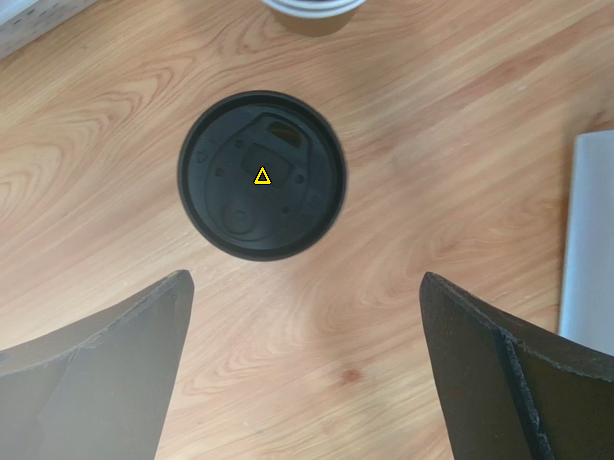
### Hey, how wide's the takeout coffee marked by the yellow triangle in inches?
3.5

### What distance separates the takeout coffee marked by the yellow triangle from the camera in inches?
8.3

